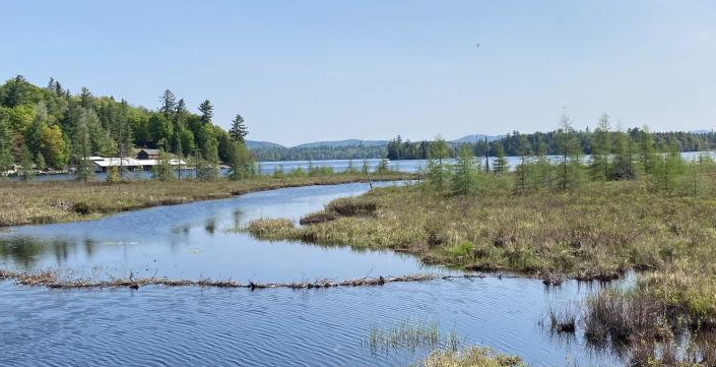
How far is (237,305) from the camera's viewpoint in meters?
22.6

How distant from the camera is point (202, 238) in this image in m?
42.9

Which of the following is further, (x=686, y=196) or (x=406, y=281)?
(x=686, y=196)

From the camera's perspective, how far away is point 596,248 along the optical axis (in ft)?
94.9

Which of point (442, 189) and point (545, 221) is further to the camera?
point (442, 189)

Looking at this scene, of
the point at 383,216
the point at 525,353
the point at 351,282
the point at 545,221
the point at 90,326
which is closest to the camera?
the point at 525,353

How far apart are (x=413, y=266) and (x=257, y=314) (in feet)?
34.9

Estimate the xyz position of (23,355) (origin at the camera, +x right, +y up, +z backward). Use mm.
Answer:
(-9150, -4721, -16886)

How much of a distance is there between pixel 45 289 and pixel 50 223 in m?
30.4

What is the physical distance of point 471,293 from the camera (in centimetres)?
2359

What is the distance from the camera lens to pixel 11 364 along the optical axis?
16107mm

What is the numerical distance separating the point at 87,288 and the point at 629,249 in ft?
79.8

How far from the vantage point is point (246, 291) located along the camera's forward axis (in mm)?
25076

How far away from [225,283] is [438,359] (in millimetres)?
14521

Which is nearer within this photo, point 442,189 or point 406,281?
point 406,281

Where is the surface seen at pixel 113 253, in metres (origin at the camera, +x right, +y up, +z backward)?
(-14.28, -4.13, -36.02)

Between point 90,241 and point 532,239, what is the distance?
28639 millimetres

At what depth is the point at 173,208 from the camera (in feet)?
219

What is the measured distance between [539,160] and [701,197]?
2380 centimetres

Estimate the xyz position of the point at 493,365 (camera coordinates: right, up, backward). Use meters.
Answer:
(3.01, -4.04, -13.31)

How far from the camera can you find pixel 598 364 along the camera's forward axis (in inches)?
593

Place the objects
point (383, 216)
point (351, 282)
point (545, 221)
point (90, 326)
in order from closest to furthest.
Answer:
point (90, 326) → point (351, 282) → point (545, 221) → point (383, 216)

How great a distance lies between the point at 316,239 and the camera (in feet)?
132
